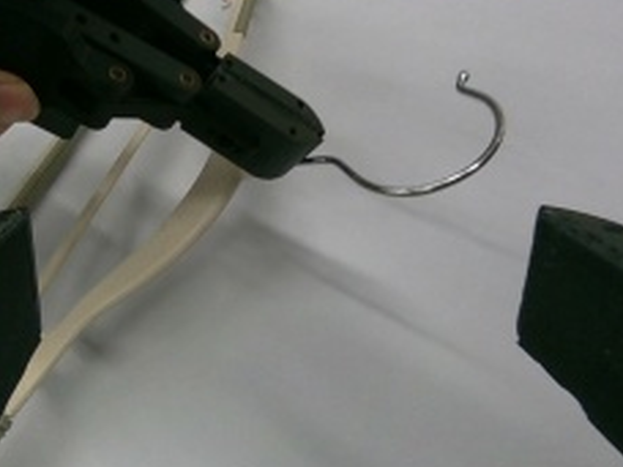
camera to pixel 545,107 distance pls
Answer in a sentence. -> Its depth is about 26.0 cm.
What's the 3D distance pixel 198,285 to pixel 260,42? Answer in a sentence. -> It's about 16.2 cm.
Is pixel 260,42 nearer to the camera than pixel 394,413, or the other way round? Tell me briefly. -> Pixel 394,413.
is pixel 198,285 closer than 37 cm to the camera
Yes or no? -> yes
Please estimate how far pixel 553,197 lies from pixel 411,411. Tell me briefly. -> Best guess: 9.8 cm.
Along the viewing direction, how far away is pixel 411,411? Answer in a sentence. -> I'd say 18.3 cm.
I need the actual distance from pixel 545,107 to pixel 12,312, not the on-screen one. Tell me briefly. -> About 23.6 cm, straight-line.
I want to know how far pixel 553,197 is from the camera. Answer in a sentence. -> The camera is 22.9 cm from pixel 553,197.
